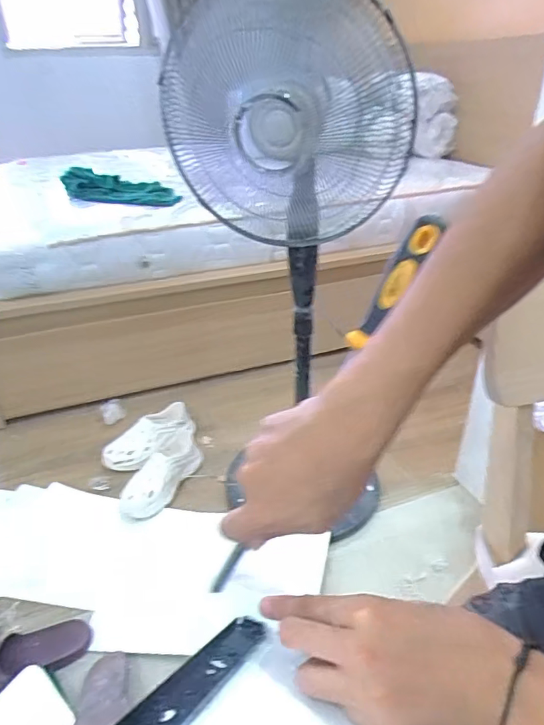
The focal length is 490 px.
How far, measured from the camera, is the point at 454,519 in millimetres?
1165

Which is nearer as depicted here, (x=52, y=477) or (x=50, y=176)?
(x=52, y=477)

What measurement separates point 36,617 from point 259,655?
0.84 meters

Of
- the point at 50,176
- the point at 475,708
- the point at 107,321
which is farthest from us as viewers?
the point at 50,176

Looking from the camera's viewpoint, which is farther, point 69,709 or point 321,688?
point 69,709

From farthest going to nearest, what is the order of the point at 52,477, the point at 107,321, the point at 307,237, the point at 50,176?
1. the point at 50,176
2. the point at 107,321
3. the point at 52,477
4. the point at 307,237

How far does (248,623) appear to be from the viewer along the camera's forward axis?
341mm

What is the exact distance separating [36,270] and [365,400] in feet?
4.31

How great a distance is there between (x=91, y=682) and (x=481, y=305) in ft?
2.87

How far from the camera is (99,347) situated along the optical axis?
1504 mm

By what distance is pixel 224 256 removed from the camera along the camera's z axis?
1539mm

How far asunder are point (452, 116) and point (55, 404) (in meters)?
2.02

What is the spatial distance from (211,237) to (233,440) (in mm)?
613

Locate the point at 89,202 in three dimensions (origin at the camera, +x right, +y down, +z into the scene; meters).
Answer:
(-0.607, -0.530, 1.642)

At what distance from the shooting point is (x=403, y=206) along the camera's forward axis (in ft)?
5.60

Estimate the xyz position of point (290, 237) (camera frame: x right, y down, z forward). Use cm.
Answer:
(3.4, -23.1, 91.6)

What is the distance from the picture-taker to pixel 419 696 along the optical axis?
259 millimetres

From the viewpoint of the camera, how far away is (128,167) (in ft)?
7.72

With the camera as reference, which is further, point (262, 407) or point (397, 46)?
point (262, 407)

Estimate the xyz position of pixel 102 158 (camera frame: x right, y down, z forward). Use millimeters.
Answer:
(-806, -970, 2350)

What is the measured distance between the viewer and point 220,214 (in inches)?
36.21

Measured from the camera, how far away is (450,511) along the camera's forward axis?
1186mm

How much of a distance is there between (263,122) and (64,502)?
0.99 m
